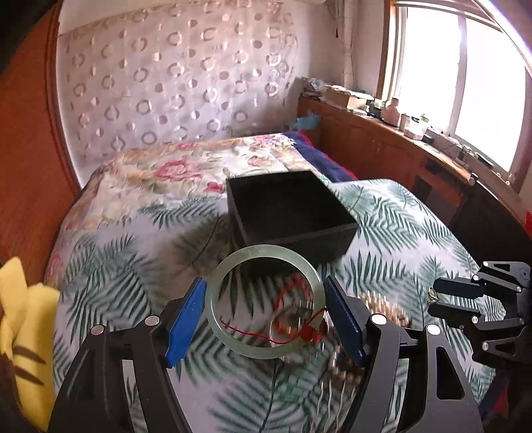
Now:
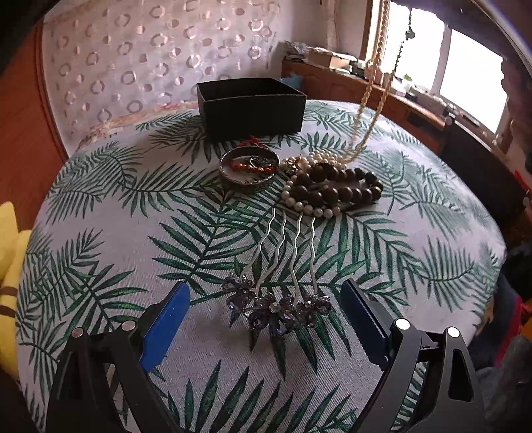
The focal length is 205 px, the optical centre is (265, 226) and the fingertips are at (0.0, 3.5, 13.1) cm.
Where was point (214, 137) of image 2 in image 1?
[252, 270]
